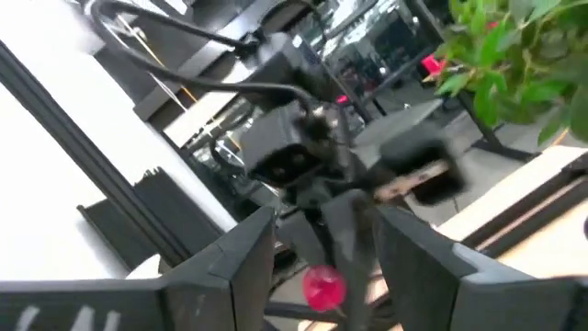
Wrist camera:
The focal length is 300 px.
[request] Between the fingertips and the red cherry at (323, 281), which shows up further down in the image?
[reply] the red cherry at (323, 281)
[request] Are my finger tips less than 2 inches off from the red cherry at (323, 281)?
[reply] no
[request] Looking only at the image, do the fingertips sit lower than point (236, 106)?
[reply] yes
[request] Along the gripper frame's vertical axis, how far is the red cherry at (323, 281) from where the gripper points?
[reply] down by 2.4 inches
